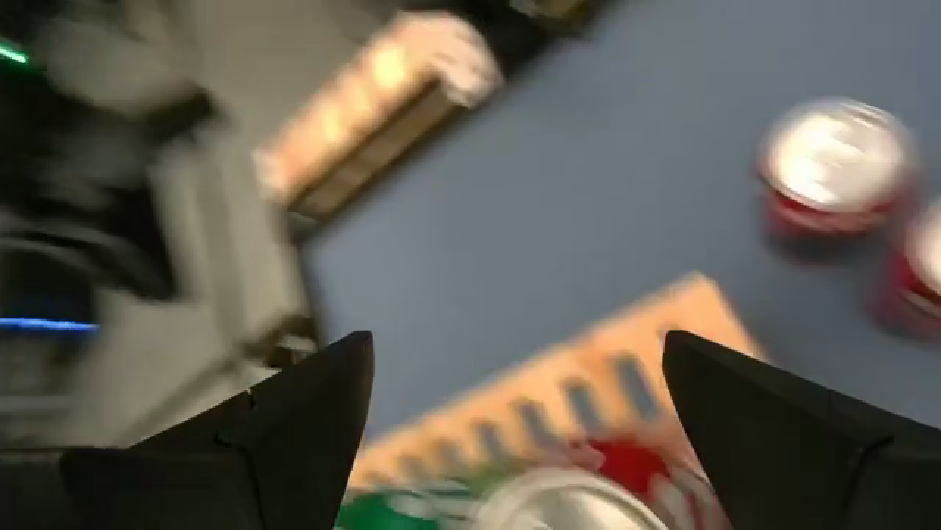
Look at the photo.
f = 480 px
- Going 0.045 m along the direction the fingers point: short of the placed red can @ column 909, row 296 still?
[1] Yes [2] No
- 1
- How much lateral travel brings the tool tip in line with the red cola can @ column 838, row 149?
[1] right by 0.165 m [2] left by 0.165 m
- 1
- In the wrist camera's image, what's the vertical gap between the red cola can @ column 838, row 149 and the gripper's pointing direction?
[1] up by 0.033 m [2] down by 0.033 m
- 1
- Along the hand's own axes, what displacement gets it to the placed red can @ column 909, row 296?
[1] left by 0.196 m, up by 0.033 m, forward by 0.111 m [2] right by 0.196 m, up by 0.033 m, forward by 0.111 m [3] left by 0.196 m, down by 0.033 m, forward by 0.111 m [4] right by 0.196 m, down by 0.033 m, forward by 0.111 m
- 4
